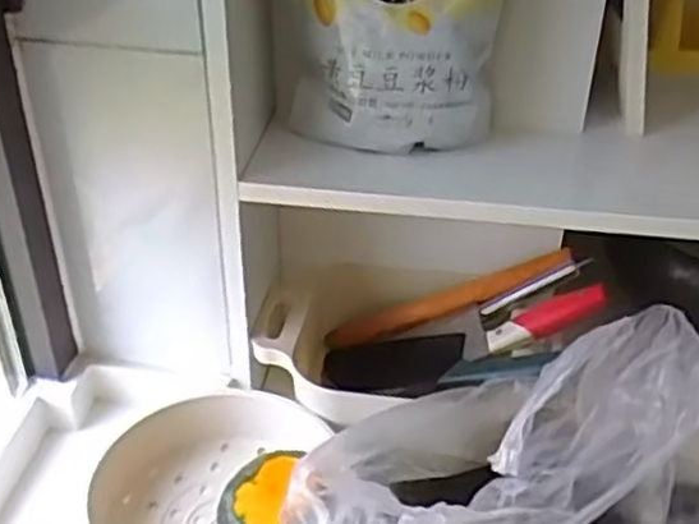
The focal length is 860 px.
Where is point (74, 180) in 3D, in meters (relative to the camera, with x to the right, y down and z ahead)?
(-0.250, -0.074, 0.783)

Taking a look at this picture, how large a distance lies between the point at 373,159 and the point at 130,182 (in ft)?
0.726

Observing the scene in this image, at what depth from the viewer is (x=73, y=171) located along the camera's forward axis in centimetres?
77.8

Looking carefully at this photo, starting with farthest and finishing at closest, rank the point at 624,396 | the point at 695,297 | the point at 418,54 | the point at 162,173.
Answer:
the point at 695,297, the point at 162,173, the point at 418,54, the point at 624,396

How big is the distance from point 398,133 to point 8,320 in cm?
39.4

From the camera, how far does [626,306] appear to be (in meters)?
0.906

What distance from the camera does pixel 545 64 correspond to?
0.911 metres

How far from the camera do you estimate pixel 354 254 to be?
0.918 meters

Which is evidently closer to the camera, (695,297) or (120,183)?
(120,183)

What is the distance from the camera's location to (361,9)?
2.232 feet

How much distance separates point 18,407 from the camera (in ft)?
2.748

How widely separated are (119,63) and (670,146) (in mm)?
497

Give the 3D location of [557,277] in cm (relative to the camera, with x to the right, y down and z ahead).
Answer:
(20.2, 1.5, 83.4)

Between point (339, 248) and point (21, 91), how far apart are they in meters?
0.355

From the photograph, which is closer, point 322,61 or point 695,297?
point 322,61

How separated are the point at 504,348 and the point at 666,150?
23.7 cm

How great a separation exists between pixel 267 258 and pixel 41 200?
0.717 ft

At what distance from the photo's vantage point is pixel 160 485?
0.779 meters

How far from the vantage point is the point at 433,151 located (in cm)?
76.2

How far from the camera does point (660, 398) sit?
1.990 feet

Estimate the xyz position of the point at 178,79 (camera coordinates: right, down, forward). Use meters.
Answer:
(-0.135, -0.144, 0.680)

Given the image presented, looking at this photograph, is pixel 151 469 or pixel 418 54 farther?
pixel 151 469

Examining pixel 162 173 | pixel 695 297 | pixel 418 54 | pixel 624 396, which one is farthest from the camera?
pixel 695 297
